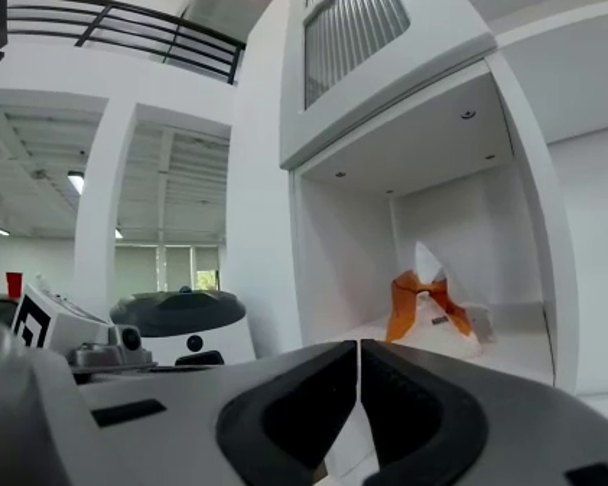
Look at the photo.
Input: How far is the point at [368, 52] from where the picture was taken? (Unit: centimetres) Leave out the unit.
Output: 18.6
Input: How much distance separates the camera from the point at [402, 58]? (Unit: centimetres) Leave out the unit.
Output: 14.5
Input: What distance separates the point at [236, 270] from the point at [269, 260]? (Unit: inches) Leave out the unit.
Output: 19.9
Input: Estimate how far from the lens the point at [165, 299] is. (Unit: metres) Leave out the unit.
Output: 0.700
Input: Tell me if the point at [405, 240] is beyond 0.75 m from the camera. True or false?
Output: false
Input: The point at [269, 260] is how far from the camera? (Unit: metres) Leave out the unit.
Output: 0.986
